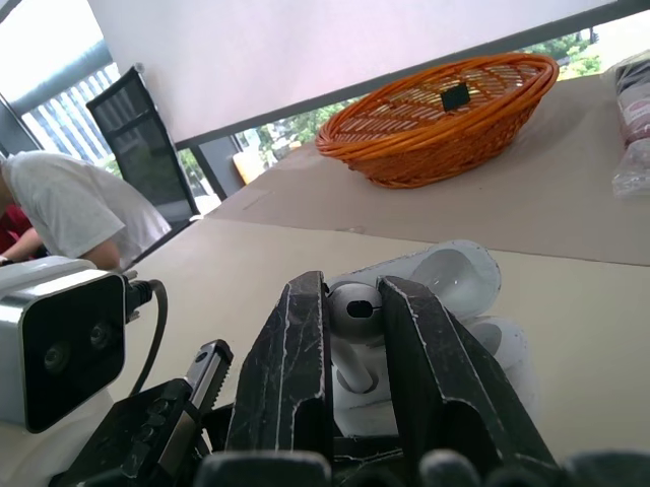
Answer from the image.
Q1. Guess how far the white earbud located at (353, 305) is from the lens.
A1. roughly 0.094 m

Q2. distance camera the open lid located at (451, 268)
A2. roughly 0.106 m

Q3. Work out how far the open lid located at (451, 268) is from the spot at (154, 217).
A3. roughly 1.080 m

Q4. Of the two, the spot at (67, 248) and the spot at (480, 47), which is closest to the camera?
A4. the spot at (480, 47)

